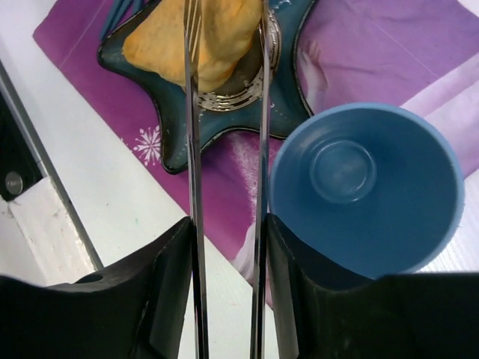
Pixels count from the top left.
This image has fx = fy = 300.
the bread at pixel (218,37) separation from fingertips	138 mm
distance from fingertips to the star-shaped plate at pixel (172,126)	152 mm
the blue cup at pixel (367,187) along-axis offset from the gripper tips	76 mm
required lateral move for the blue cup at pixel (367,187)	right
